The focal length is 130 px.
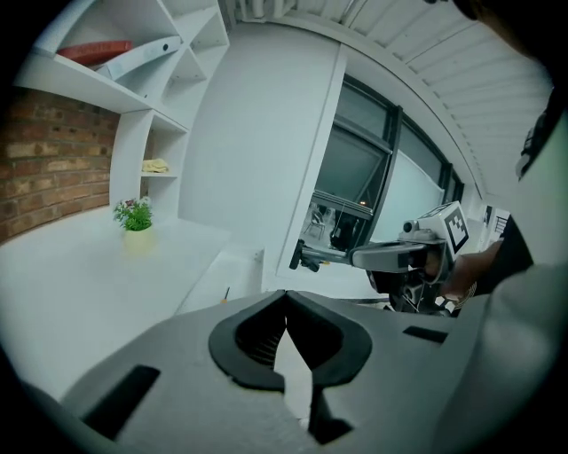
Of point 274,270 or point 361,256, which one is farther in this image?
point 274,270

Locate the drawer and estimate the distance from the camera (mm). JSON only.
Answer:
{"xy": [218, 273], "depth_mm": 554}

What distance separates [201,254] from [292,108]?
1116 mm

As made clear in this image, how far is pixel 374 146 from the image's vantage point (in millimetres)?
1248

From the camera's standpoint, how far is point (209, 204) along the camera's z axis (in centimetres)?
95.4

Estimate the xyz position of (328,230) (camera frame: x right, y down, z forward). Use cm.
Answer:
(53.9, 7.2, 155.0)

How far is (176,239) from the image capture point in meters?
0.475

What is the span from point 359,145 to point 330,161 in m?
0.439

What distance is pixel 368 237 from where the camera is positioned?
4.757ft

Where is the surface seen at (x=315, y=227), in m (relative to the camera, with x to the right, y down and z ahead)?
(0.364, 0.028, 1.505)

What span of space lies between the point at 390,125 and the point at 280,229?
6.388 feet

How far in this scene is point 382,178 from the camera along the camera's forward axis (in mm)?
1309

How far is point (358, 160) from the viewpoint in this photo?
133.0cm

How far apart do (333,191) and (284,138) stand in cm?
79.1

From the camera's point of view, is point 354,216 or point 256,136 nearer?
point 256,136

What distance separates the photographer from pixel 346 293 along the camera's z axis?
1.345 m

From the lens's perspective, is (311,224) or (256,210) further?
(311,224)

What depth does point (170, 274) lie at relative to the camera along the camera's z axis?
0.313m
